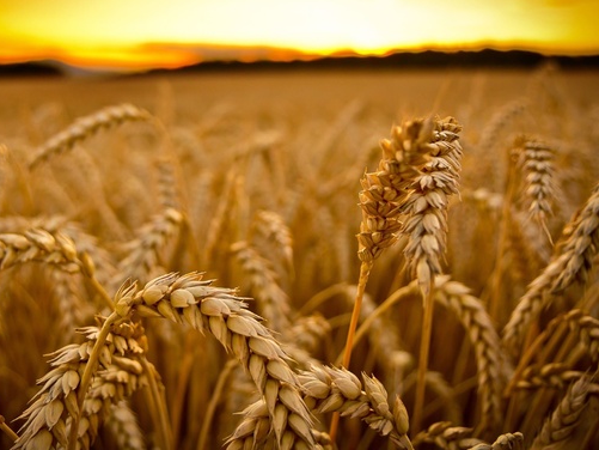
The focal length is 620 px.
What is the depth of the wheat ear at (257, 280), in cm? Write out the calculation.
Edges: (242, 241), (285, 328)
Physical span ≈ 7.3 cm
Span in pixels = √((285 − 242)² + (328 − 241)²) = 97 px
Distance from the camera = focal length × physical span ÷ span in pixels = 620 × 7.3 ÷ 97 = 46.7 cm
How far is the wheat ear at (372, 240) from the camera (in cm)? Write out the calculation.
Edges: (433, 117), (342, 359)
Physical span ≈ 11.5 cm
Span in pixels = √((433 − 342)² + (359 − 117)²) = 259 px
Distance from the camera = focal length × physical span ÷ span in pixels = 620 × 11.5 ÷ 259 = 27.5 cm
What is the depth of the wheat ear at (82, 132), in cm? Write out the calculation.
Edges: (27, 163), (147, 111)
Physical span ≈ 11.1 cm
Span in pixels = √((147 − 27)² + (163 − 111)²) = 131 px
Distance from the camera = focal length × physical span ÷ span in pixels = 620 × 11.1 ÷ 131 = 52.5 cm
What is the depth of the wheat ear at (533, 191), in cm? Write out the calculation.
Edges: (531, 138), (551, 245)
Physical span ≈ 6.5 cm
Span in pixels = √((551 − 531)² + (245 − 138)²) = 109 px
Distance from the camera = focal length × physical span ÷ span in pixels = 620 × 6.5 ÷ 109 = 37.0 cm
